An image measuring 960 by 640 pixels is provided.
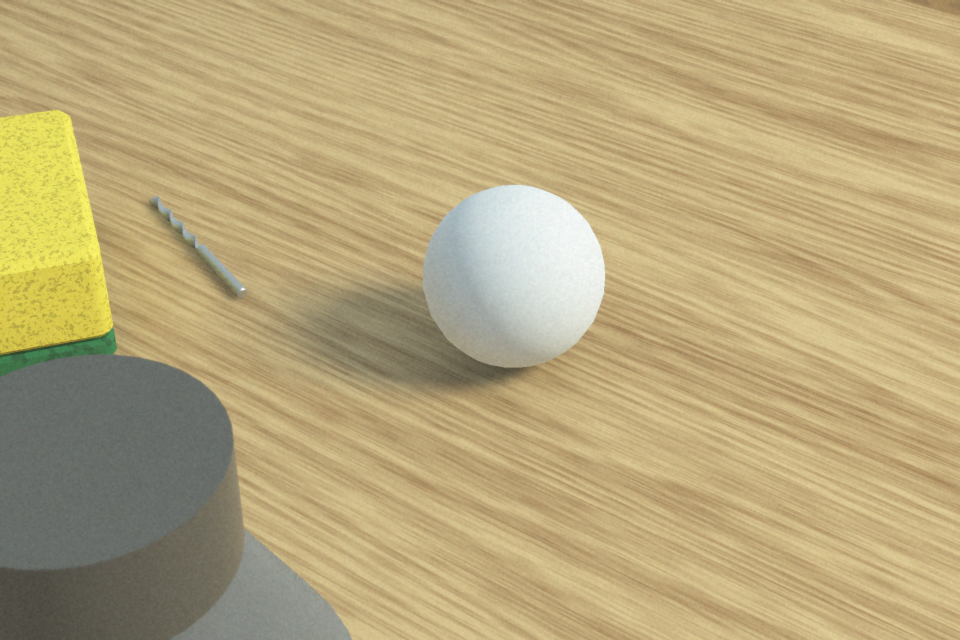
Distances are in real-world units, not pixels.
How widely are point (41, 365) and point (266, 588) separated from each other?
3.3cm

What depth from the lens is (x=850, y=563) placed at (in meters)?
0.300

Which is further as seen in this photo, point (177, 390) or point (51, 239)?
point (51, 239)

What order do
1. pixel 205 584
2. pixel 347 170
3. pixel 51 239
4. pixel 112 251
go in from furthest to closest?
pixel 347 170, pixel 112 251, pixel 51 239, pixel 205 584

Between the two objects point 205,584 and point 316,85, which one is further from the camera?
point 316,85

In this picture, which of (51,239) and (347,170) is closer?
(51,239)

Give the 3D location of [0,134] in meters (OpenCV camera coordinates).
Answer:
(-0.122, -0.047, 0.372)

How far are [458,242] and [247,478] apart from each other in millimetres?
70

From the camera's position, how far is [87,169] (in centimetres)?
41.9

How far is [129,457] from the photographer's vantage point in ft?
0.452

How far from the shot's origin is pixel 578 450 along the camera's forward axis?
1.072ft

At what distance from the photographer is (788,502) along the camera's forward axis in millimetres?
314

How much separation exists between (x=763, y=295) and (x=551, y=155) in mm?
86

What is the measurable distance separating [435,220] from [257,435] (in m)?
0.097

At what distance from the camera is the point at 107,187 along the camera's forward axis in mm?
411

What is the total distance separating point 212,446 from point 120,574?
0.016 metres

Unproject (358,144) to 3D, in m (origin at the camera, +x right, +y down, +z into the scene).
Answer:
(-0.036, -0.052, 0.432)

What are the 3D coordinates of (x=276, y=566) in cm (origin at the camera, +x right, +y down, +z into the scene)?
(-2.2, 2.7, 15.9)

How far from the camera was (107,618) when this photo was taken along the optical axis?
0.131 metres

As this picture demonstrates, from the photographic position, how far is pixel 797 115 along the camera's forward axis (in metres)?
0.450

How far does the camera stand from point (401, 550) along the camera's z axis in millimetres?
301

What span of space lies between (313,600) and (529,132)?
0.290 metres

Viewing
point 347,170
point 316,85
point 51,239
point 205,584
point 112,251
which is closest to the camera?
point 205,584
